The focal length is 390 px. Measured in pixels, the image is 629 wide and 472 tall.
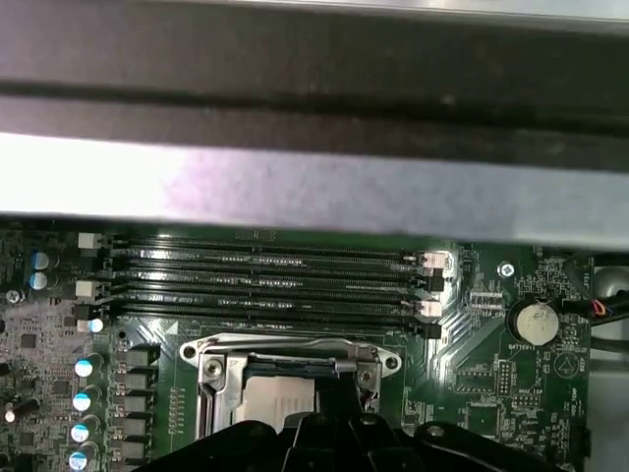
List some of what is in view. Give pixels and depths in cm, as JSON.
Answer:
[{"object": "cpu", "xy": [273, 398], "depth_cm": 17.3}, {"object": "coin battery", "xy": [536, 323], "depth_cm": 17.8}]

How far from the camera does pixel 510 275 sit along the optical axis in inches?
7.21

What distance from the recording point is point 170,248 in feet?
0.58

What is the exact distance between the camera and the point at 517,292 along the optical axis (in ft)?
0.60

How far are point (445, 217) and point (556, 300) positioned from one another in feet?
0.61

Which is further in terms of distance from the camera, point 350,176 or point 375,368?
point 375,368

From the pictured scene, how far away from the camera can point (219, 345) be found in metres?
0.18

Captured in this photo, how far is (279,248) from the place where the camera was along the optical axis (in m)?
0.18

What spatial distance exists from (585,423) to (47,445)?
0.25m

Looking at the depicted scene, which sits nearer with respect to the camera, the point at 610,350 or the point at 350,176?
the point at 350,176

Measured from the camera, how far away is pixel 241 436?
10.2cm

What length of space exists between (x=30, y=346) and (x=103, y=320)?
0.121 feet

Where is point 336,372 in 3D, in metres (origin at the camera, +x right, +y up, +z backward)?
(0.011, -0.059, -0.173)

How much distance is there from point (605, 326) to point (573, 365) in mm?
35

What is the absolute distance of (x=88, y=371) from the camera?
17.0cm

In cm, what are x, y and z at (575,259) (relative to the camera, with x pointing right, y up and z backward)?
(12.5, -0.9, -18.3)

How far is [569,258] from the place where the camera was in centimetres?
18.3
